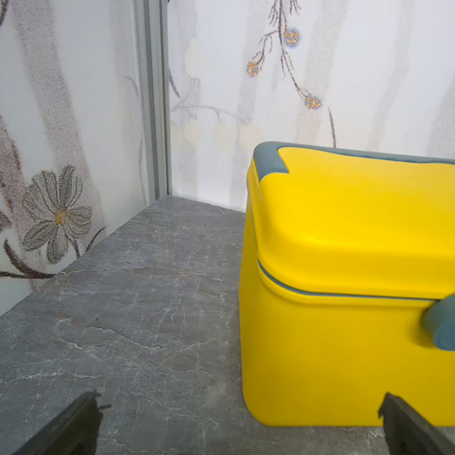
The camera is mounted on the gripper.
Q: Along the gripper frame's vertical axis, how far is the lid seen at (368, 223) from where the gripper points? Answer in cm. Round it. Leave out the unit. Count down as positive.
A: -4
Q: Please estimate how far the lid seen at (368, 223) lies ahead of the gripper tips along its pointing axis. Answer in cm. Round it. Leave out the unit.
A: 6
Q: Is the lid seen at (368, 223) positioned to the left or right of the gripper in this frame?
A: right
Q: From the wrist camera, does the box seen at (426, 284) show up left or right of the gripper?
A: right
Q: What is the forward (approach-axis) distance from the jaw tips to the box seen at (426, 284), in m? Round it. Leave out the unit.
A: 0.04
